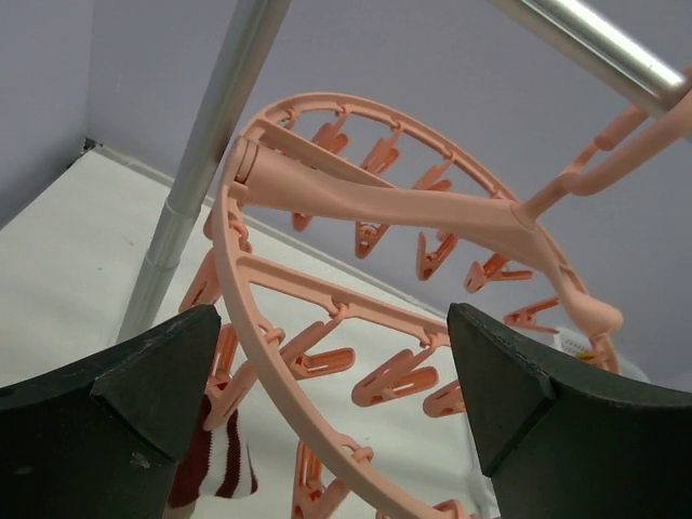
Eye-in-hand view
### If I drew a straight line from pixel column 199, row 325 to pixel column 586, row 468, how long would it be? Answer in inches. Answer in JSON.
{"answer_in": 4.3}

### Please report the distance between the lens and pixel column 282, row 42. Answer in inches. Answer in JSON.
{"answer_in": 20.9}

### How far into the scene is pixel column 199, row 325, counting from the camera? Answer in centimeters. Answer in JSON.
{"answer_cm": 13.4}

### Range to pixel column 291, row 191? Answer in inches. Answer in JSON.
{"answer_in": 9.6}

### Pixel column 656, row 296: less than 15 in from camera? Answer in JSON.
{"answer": false}

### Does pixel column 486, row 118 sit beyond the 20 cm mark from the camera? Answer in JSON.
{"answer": true}

